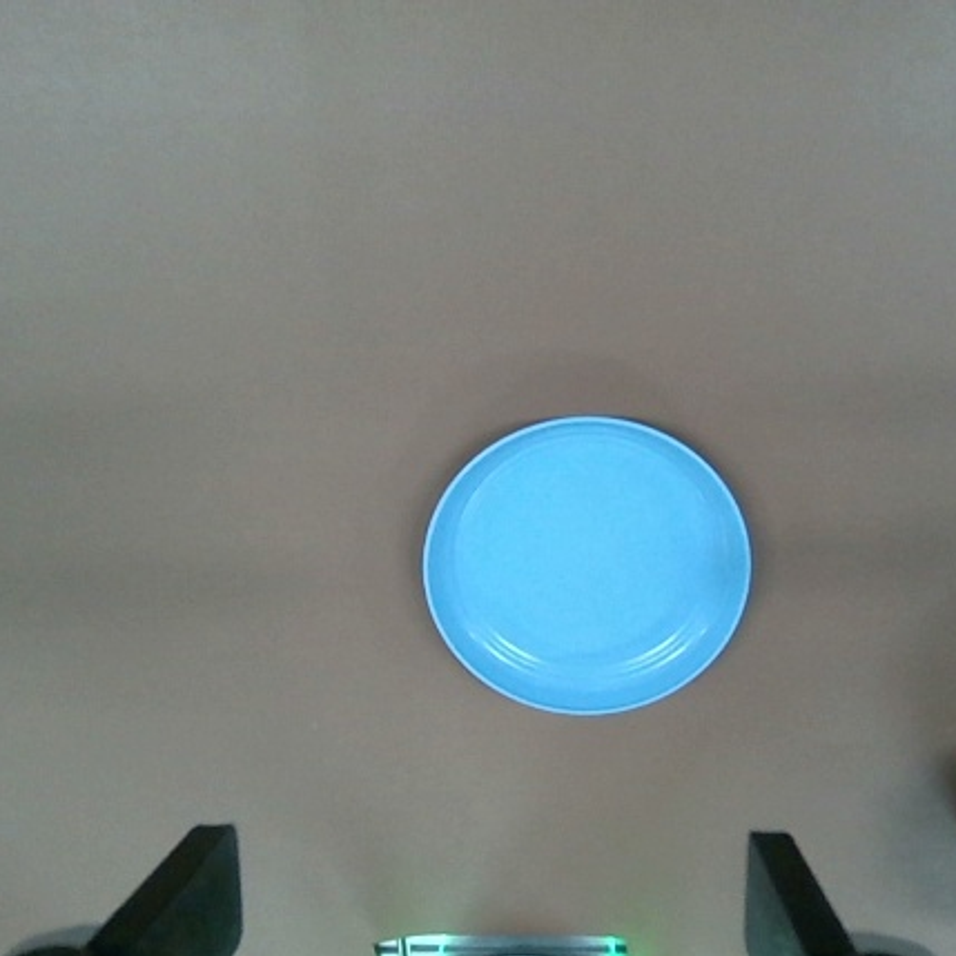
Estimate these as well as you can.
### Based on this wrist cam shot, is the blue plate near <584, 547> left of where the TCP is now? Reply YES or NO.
NO

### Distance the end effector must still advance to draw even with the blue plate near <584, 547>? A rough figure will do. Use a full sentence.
The gripper's remaining advance to be level with the blue plate near <584, 547> is 0.37 m.

